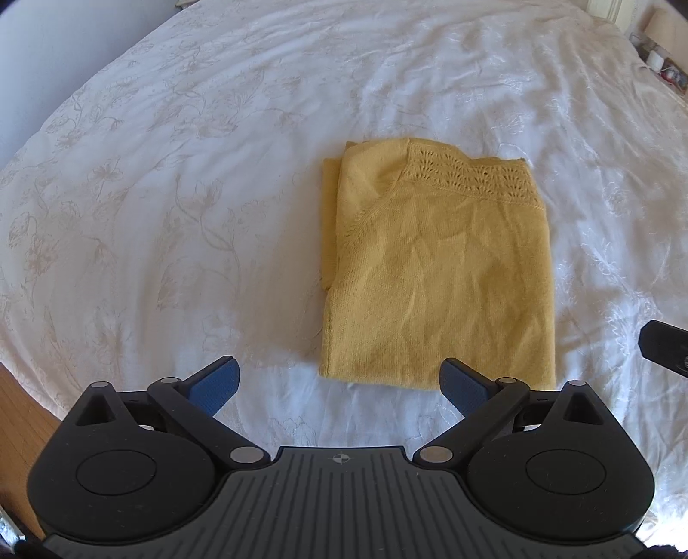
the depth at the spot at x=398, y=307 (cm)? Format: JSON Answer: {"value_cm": 23.0}
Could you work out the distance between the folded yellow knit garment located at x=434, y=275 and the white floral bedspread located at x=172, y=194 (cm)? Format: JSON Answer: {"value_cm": 28.2}
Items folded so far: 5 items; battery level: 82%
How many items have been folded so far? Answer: 5 items
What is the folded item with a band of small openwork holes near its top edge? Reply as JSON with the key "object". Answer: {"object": "knitted garment"}
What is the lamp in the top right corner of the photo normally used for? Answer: Giving light
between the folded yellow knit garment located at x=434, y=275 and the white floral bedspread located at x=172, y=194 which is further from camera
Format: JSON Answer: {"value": "white floral bedspread"}
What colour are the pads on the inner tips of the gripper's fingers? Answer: Dark blue
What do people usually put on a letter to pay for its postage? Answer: A stamp
